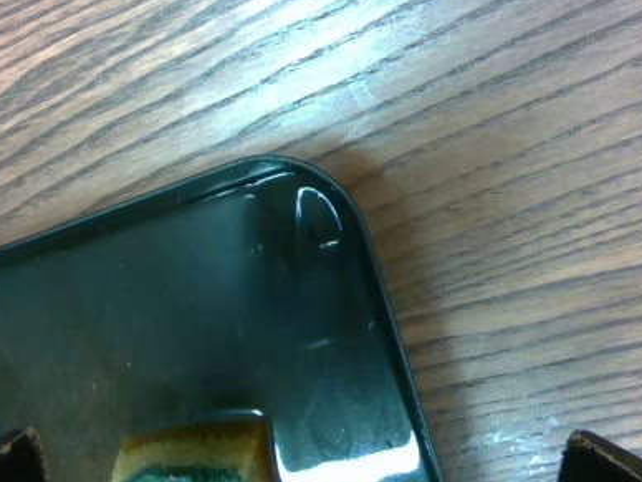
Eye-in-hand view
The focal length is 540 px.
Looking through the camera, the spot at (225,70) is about 6.6 inches away.
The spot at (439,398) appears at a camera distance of 7.3 inches.
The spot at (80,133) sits 7.0 inches from the camera.
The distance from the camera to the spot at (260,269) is 7.0 inches.
